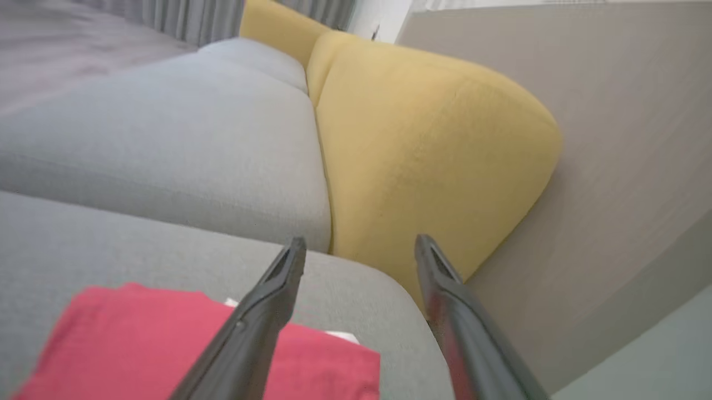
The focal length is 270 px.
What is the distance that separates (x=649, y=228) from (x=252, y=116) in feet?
2.68

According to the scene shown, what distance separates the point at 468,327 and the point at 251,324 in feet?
0.18

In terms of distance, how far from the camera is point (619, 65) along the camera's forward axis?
448 millimetres

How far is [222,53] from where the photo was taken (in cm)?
128.2

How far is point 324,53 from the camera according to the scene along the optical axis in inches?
61.35

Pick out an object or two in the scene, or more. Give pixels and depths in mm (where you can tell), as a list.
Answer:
- garment (139, 333)
- backrest (423, 145): 411 mm

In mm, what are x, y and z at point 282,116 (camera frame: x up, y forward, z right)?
(318, 822, -223)

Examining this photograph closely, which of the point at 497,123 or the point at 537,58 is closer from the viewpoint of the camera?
the point at 497,123

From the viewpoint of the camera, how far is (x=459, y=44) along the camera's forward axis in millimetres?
918

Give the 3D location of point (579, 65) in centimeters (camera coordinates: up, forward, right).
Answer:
(30.5, 51.5, 43.5)

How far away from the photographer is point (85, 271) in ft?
0.73

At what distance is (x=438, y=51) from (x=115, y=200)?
3.672ft

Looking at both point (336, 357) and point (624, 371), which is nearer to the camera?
point (336, 357)

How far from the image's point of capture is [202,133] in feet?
1.74

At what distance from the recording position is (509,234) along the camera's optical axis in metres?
0.57

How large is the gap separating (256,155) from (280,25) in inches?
85.37

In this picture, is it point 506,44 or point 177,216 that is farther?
point 506,44

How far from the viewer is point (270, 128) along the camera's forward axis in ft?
2.29
